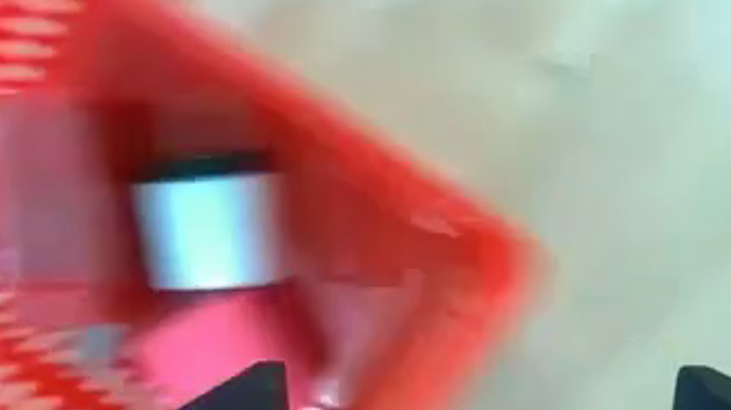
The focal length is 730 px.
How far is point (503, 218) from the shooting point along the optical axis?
0.203m

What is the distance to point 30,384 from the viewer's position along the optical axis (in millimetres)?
190

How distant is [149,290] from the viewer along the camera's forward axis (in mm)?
188

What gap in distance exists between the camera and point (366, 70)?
20.6cm

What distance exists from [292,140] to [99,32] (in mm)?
62

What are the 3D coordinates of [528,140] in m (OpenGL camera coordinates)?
(0.045, 0.018, -0.201)

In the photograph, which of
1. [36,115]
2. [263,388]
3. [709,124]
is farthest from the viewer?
[709,124]

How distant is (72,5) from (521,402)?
0.167 m

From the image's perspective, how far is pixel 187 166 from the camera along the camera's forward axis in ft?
0.616

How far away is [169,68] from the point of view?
213 millimetres

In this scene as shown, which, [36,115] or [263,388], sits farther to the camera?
[36,115]

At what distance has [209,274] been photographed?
0.183 meters

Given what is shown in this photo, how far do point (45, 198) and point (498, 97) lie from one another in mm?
117

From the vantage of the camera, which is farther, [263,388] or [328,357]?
[328,357]

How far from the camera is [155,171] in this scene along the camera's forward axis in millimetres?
192

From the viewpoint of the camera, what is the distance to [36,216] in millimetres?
173

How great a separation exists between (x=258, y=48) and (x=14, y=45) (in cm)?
6.2

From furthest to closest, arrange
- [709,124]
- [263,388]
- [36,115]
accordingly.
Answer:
1. [709,124]
2. [36,115]
3. [263,388]

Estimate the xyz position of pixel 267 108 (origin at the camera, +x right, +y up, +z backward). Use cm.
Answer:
(-2.7, 2.6, -21.0)

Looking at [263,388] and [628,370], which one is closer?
[263,388]

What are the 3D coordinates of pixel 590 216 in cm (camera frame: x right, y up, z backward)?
(6.3, -0.3, -20.0)

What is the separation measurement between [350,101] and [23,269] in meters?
0.094

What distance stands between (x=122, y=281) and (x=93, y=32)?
0.252 ft
